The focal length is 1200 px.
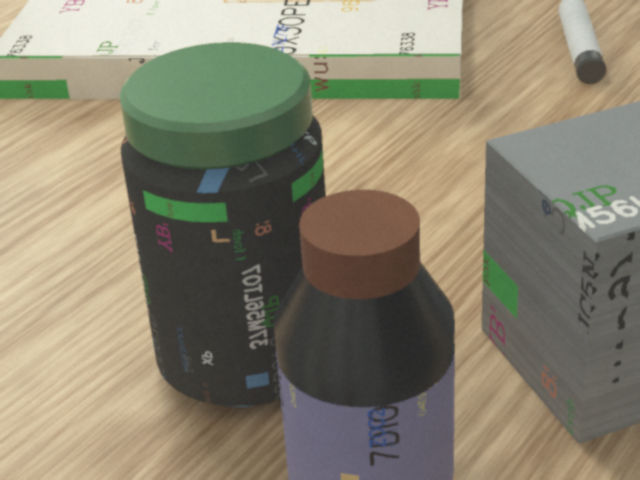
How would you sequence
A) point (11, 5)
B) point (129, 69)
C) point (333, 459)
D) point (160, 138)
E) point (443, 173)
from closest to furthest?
point (333, 459) → point (160, 138) → point (443, 173) → point (129, 69) → point (11, 5)

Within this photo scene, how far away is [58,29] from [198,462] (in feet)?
0.982

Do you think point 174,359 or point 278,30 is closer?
point 174,359

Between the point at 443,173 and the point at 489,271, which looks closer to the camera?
the point at 489,271

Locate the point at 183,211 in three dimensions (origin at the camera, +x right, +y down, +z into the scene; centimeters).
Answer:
(-3.9, -0.8, 34.5)

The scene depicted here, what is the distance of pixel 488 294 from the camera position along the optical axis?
40.4cm

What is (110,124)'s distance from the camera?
1.839ft

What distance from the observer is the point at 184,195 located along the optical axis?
341 mm

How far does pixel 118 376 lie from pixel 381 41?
231mm

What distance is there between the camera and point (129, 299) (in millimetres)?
446

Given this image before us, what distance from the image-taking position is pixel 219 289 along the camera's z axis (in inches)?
14.12

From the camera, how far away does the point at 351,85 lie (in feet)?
1.851

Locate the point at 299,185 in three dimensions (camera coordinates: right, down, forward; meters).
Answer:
(-0.006, -0.016, 0.351)

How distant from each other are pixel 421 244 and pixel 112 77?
0.638 feet

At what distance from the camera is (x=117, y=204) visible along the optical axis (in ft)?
1.645

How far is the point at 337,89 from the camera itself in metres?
0.566

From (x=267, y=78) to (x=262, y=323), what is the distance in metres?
0.075

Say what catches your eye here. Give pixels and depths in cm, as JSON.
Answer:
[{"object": "bottle", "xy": [365, 347], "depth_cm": 29.6}]
